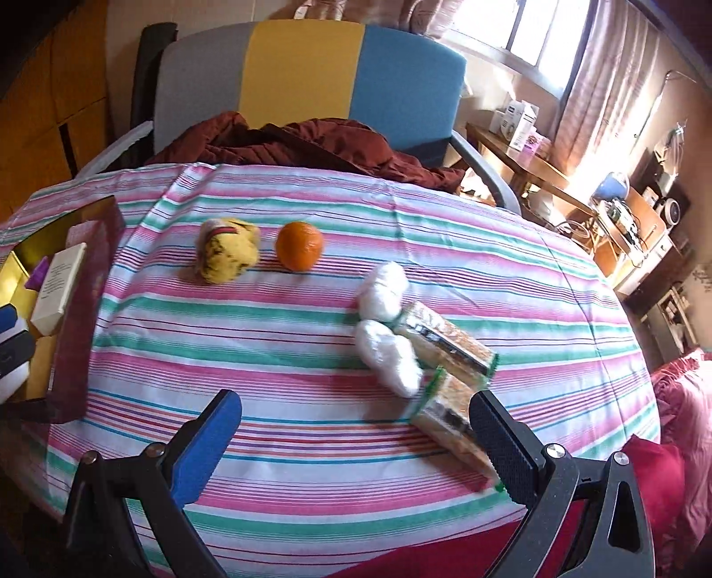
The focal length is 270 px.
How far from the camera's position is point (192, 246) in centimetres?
26.4

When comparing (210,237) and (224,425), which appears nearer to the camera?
(224,425)

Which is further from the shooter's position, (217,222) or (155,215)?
(155,215)

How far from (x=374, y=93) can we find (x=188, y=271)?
83.2 centimetres

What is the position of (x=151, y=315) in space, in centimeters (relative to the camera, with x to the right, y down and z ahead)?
(-19.1, 0.4, 20.6)

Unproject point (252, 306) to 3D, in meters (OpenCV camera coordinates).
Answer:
(-0.093, -0.004, 0.239)

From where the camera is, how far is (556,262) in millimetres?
408

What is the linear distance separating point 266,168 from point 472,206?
1.205 feet

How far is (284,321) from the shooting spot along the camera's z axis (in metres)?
0.237

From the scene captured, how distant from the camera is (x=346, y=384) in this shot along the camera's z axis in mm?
212

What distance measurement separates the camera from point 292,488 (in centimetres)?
15.6

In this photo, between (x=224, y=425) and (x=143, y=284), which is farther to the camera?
(x=143, y=284)

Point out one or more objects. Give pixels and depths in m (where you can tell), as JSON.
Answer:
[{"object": "cluttered wooden side table", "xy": [534, 164], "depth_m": 0.803}, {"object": "red cushion", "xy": [681, 400]}, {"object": "yellow striped plush", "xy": [227, 255], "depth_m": 0.219}]

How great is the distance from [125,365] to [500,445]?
0.269 metres

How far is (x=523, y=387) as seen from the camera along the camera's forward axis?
0.786 feet

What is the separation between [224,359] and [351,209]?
254mm

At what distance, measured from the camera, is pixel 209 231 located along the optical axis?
21.6cm

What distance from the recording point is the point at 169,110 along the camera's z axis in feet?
2.025
